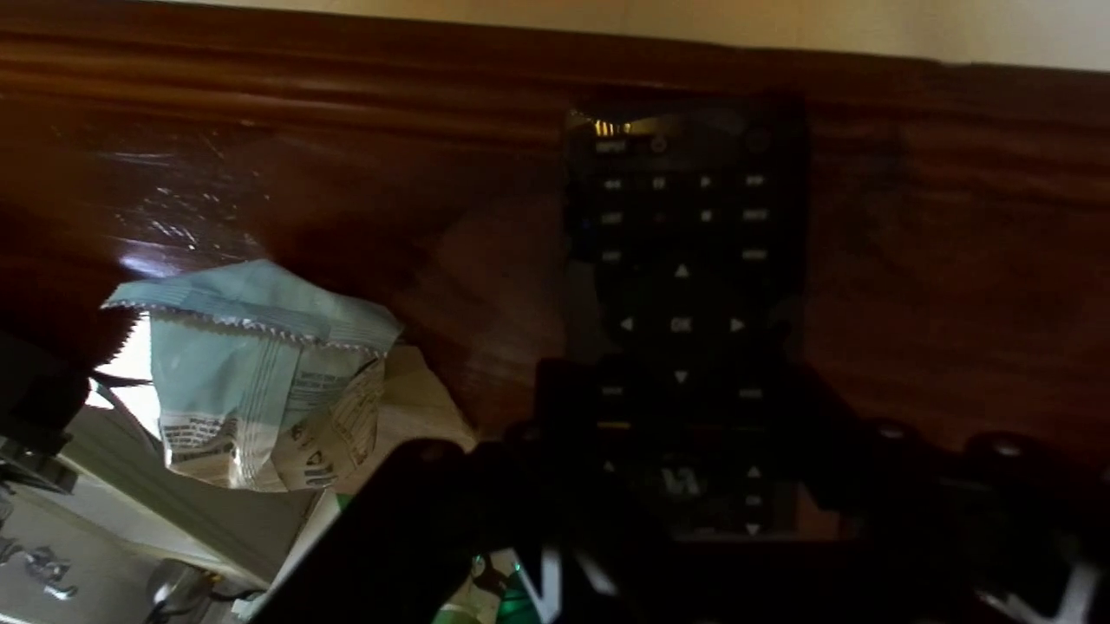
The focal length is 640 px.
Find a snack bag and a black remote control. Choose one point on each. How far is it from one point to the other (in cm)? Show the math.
Snack bag: at (260, 380), depth ~ 20.4 cm
Black remote control: at (682, 217), depth ~ 15.6 cm
Offset across the image ~ 13.3 cm
Depth offset = 20.4 - 15.6 = 4.8 cm
Distance = sqrt(offset across the image**2 + depth offset**2) = sqrt(13.3**2 + 4.8**2) = 14.1 cm
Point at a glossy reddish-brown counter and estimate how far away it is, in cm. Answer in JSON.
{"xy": [937, 260], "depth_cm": 17.5}
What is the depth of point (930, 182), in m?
0.158
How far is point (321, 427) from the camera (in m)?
0.244
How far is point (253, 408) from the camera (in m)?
0.205
